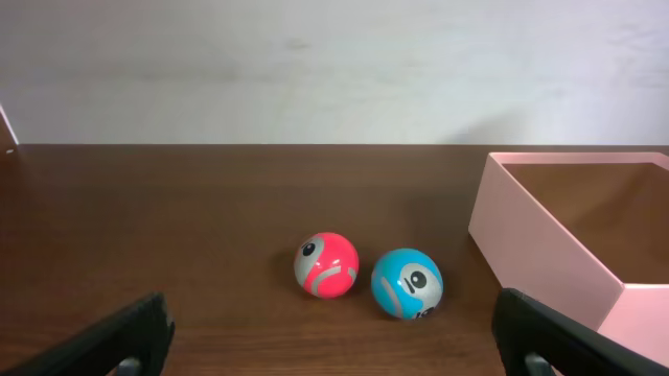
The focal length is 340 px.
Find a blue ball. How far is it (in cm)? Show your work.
Position in the image: (408, 282)
Endpoints: (371, 284), (442, 284)
Apparent span = 442 - 371 = 71 px
Actual span ≈ 5.7 cm
Distance from the camera = focal length · actual span / apparent span = 340 · 5.7 / 71 = 27.3 cm
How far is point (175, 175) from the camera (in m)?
0.509
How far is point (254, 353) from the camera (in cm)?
26.2
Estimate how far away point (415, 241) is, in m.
0.384
